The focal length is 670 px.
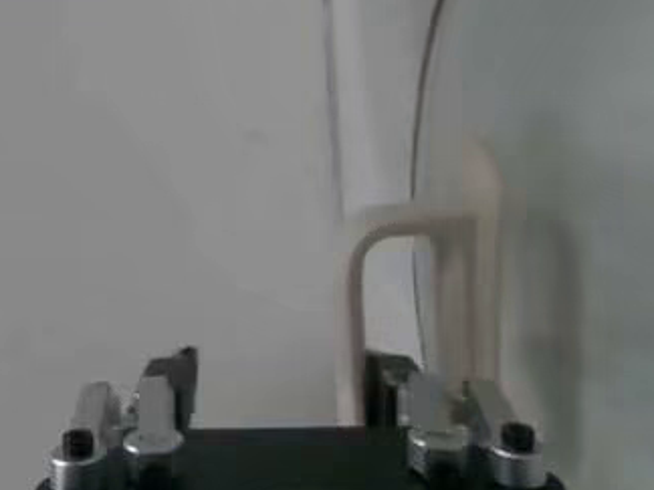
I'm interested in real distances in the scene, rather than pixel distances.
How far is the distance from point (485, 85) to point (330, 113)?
32.5 centimetres

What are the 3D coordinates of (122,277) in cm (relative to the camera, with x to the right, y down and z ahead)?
(-17.8, 2.8, 56.0)

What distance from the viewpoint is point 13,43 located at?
1.656 feet

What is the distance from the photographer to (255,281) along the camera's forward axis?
0.577 metres

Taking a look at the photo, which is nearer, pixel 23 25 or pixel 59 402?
pixel 23 25

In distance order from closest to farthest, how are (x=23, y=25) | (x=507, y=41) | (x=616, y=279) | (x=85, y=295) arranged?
(x=616, y=279), (x=507, y=41), (x=23, y=25), (x=85, y=295)

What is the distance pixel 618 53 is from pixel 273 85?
0.403 metres

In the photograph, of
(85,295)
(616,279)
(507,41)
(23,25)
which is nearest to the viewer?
(616,279)

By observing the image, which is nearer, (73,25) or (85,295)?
(73,25)

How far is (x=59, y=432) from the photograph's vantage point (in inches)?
23.05

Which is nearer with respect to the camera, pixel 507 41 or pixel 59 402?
pixel 507 41

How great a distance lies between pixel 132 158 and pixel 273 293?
16.8 centimetres

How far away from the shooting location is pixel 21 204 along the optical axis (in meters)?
0.535

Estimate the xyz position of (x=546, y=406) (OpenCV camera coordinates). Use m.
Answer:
(0.073, 0.054, 0.237)

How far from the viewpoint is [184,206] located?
0.554 metres

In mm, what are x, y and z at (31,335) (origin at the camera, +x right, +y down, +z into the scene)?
(-261, 81, 561)

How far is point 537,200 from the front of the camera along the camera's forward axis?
21.0cm

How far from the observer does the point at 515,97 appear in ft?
0.714

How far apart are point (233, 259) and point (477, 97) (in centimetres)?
35.9

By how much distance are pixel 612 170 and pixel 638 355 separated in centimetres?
4.6

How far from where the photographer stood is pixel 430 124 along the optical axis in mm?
295

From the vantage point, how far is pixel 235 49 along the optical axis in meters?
0.532

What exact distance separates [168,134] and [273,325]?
19.0cm
